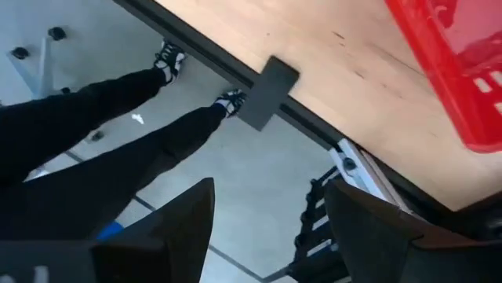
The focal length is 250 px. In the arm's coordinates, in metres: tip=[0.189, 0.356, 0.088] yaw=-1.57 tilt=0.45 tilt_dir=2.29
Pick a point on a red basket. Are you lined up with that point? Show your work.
Red basket: pixel (452, 27)
Going straight down, the gripper lands at: (310, 89)
Gap right in the image: about 0.070 m
Gap up in the image: about 0.048 m
Image right, in the arm's axes = (cos(yaw), sin(yaw)) = (cos(-1.57), sin(-1.57)) = (0.001, -1.000)
Image up, in the arm's axes = (-sin(yaw), cos(yaw)) = (1.000, 0.001)
Move = gap right * image right + gap up * image up = 0.070 * (0.001, -1.000) + 0.048 * (1.000, 0.001) = (0.048, -0.070) m
Goal = tip + move = (0.189, 0.356) + (0.048, -0.070) = (0.237, 0.286) m
Distance to move = sqrt(0.048^2 + (-0.070)^2) = 0.085 m
Lined up (within 0.02 m)? 0.085 >= 0.02, so no
